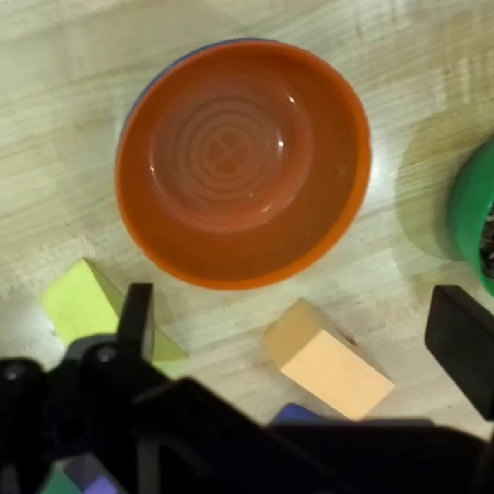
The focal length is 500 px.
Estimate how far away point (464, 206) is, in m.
0.29
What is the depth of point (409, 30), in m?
0.27
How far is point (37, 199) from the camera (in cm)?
27.6
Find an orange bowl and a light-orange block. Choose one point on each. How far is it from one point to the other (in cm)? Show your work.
Orange bowl: pixel (233, 158), depth ≈ 27.7 cm
Light-orange block: pixel (339, 374), depth ≈ 31.1 cm
Gap across the image ≈ 14.4 cm
Depth gap = 31.1 − 27.7 = 3.4 cm
Straight-line distance = √(gap across the image² + depth gap²) = √(14.4² + 3.4²) = 14.8 cm
